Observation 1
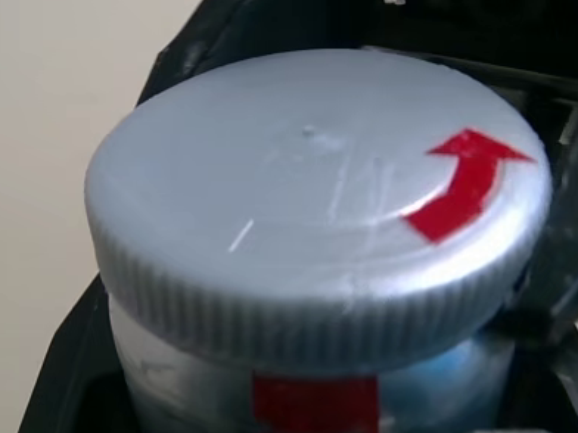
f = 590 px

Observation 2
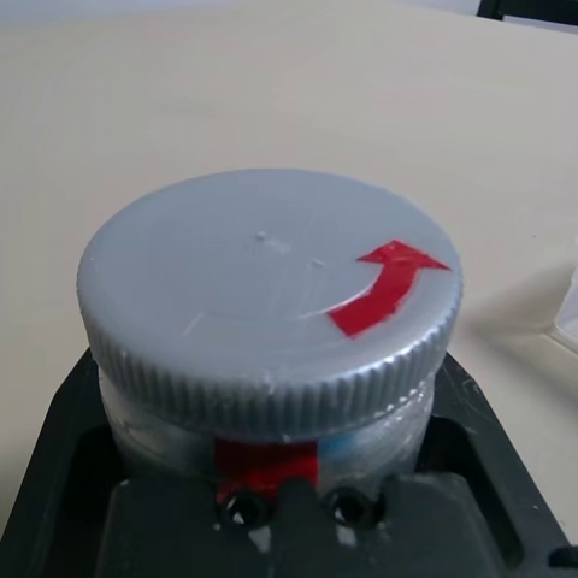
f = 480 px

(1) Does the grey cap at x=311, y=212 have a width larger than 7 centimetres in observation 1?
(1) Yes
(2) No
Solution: 2
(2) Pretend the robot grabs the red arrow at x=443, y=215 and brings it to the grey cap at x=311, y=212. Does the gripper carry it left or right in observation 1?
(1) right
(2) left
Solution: 2
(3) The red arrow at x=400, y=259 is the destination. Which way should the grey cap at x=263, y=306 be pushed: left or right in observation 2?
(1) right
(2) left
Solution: 1
